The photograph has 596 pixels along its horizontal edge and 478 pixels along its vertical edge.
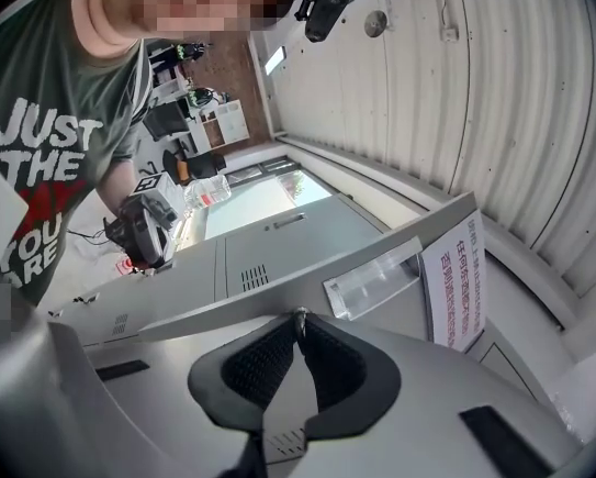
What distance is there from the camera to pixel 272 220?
54.9 centimetres

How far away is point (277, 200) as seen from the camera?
2.286 meters

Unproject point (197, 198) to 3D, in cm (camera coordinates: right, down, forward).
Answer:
(-95.4, -37.3, 140.7)

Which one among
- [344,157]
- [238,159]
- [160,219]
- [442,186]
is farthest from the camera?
[238,159]

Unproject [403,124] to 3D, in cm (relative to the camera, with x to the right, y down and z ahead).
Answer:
(91.4, -99.0, 110.2)

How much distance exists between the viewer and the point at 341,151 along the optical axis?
208.5 centimetres

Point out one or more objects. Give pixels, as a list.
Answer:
- dark greenish shirt [32,170]
- white notice [456,285]

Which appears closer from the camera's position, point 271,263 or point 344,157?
point 271,263

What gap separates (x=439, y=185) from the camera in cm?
104.8

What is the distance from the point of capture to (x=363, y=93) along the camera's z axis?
1286 millimetres

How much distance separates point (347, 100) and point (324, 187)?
1180 millimetres

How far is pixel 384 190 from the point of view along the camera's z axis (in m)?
1.358

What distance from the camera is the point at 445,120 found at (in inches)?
29.77

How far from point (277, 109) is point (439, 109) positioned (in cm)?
407.7

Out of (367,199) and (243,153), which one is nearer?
(367,199)

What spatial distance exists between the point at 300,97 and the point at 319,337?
3505mm

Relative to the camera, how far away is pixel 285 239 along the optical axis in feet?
1.526

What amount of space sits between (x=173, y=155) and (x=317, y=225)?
2850mm
